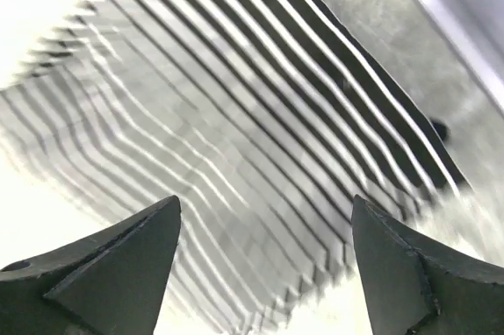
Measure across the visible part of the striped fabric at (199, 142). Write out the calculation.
True size ~ 18.8 cm
Opposite edges: (106, 224), (338, 22)
Size in pixels = sqrt((338 - 106)**2 + (224 - 22)**2) = 308 px
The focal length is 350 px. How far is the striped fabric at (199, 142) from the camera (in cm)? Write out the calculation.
Distance from the camera = focal length * true size / size in pixels = 350 * 18.8 / 308 = 21.4 cm
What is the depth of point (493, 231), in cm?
19.6
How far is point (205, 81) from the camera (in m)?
0.20
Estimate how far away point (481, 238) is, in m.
0.20
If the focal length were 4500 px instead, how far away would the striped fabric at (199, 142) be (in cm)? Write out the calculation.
Distance from the camera = focal length * true size / size in pixels = 4500 * 18.8 / 308 = 274.7 cm
